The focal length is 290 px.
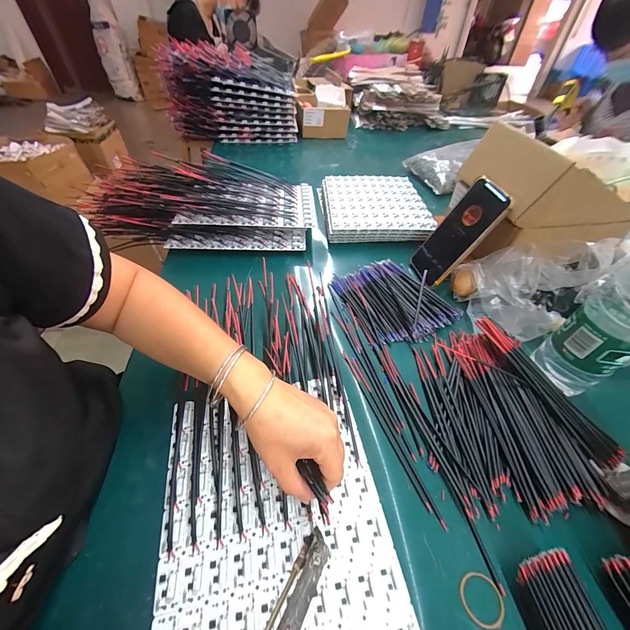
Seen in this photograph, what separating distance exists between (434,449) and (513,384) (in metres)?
0.13

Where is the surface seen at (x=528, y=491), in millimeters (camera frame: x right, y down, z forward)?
(209, 172, 282)

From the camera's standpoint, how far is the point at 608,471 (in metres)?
0.29

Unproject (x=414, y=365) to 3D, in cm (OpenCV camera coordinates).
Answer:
(13.1, 6.7, 38.1)

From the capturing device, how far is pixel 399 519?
0.879ft

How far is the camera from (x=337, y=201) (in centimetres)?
59.0

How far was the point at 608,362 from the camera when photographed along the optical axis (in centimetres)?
29.2

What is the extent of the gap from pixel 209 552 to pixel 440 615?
0.19 metres

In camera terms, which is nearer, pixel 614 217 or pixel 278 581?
pixel 278 581

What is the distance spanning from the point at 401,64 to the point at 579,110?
0.62m

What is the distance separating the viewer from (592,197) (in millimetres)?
359

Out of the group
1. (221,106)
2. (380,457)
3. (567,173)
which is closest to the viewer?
(380,457)

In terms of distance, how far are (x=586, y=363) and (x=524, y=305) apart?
0.10 m

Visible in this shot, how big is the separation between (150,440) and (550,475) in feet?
1.34

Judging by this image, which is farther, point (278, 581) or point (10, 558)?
point (278, 581)

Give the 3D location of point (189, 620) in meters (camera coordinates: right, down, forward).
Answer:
(-0.096, 0.234, 0.221)

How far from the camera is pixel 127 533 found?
25.6 cm

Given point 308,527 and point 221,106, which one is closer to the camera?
point 308,527

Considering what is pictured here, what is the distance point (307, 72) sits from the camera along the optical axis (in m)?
1.37

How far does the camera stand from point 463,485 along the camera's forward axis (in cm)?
28.3

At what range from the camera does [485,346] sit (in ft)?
1.28

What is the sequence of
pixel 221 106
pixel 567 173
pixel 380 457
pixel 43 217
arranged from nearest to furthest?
pixel 43 217
pixel 380 457
pixel 567 173
pixel 221 106
